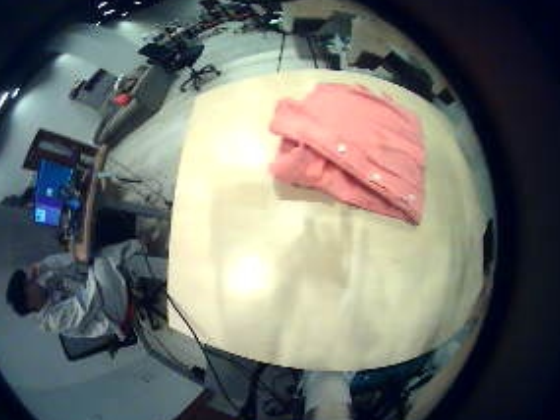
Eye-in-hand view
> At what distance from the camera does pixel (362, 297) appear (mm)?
about 227 millimetres
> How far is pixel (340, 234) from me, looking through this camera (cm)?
about 25.7 centimetres
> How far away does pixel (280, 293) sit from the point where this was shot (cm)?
about 24.3 centimetres
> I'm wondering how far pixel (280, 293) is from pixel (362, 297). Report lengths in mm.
about 151 millimetres
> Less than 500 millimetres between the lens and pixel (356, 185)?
yes
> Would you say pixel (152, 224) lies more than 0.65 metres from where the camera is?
yes
